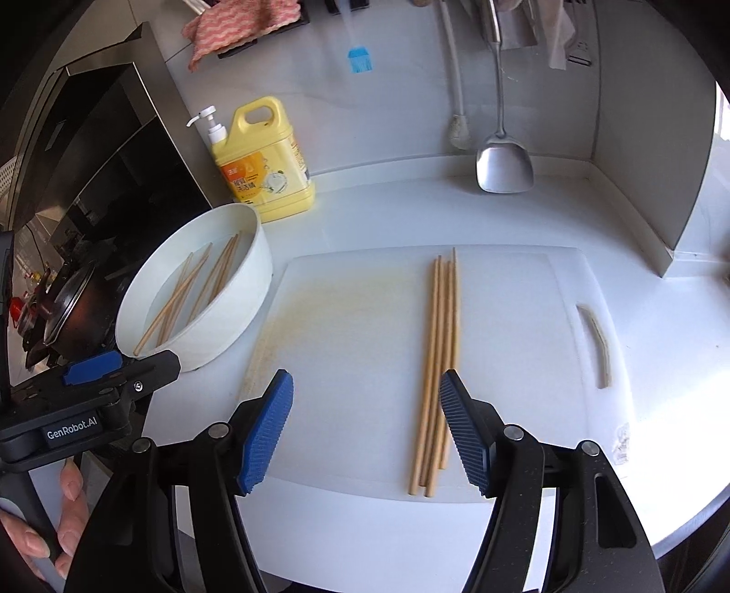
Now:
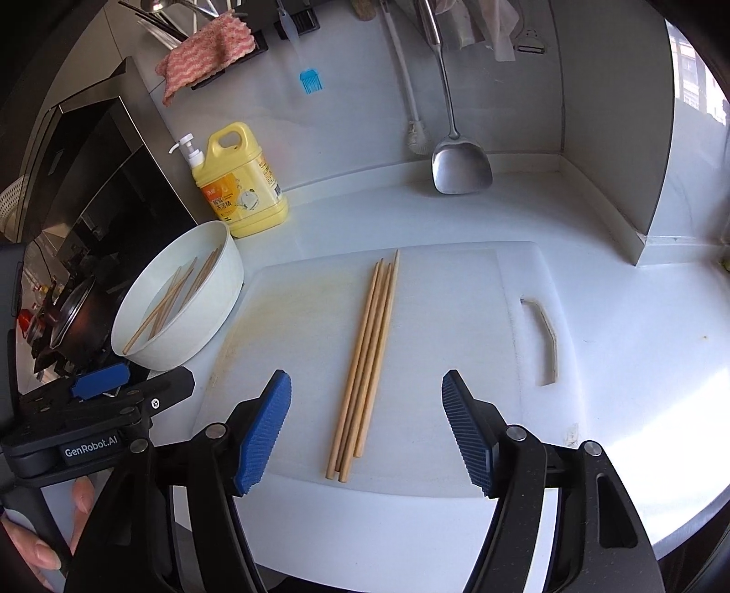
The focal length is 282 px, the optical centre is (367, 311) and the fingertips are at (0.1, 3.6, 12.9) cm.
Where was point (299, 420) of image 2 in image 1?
[370, 431]
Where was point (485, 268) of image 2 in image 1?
[542, 273]
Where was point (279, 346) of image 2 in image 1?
[329, 348]
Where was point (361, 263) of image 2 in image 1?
[416, 259]
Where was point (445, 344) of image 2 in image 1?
[514, 348]
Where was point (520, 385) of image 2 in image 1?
[583, 388]
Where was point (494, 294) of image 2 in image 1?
[554, 300]
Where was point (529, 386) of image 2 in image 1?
[590, 389]
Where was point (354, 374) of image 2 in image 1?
[431, 382]
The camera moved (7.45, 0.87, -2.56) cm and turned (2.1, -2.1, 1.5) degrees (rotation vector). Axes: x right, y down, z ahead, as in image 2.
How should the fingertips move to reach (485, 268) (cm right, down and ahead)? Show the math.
Match in image 1: (542, 273)
Lens distortion: too large to triangulate
Depth ≈ 29.1 cm
Right of the camera ≈ 13.2 cm
Down from the camera ≈ -4.7 cm
From the fingertips = (right, down, depth) - fingertips = (13.2, -4.7, 29.1) - (0.1, 3.6, 12.9) = (13.1, -8.3, 16.2) cm
Would closing now pinch that exact spot? no
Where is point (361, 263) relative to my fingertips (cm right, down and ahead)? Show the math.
Match in image 1: (416, 259)
Lens distortion: small
Without the rotation = (416, 259) rotated by (-2.1, 2.1, -1.5) degrees = (425, 268)
Shift in x = 425 - 361 = 64 px
Pixels from centre = 425 - 367 = 58 px
Depth = (focal length · move right - pixels from centre · move ahead) / shift = (282 · 7.45 - 58 · (-2.56)) / 64 = (2100.9 - (-148.48)) / 64 = 2249.38 / 64 = 35.1 cm
Right of the camera = (x - centre x) · depth / focal length = (361 - 367) · 35.1 / 282 = -0.7 cm
Down from the camera = (y - centre y) · depth / focal length = (263 - 311) · 35.1 / 282 = -6.0 cm
From the fingertips = (right, down, depth) - fingertips = (-0.7, -6.0, 35.1) - (0.1, 3.6, 12.9) = (-0.8, -9.6, 22.2) cm
Would closing now pinch that exact spot? no
